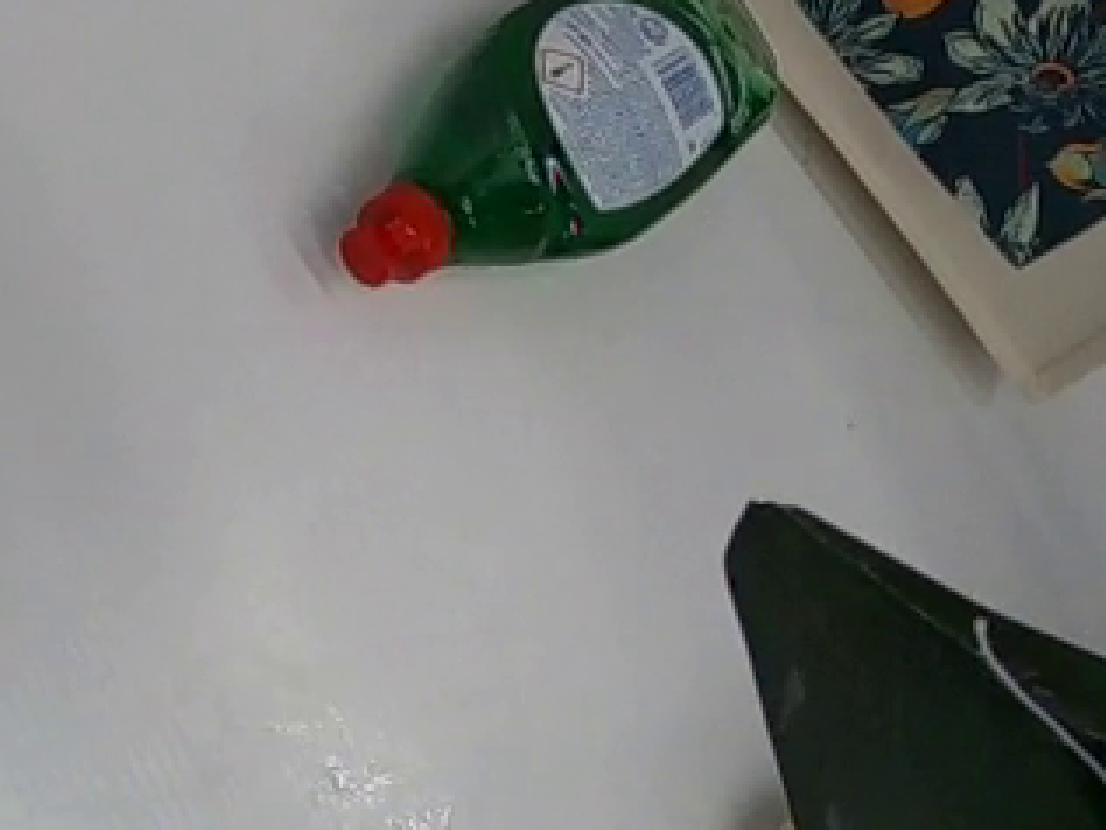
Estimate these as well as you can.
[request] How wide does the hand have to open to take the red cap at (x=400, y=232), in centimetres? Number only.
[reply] 3.4
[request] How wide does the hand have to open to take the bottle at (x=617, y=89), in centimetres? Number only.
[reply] 8.2
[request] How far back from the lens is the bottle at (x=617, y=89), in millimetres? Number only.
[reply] 479
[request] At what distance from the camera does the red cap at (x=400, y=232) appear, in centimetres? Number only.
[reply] 42.1
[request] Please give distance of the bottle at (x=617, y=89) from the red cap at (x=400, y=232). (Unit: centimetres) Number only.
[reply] 11.2
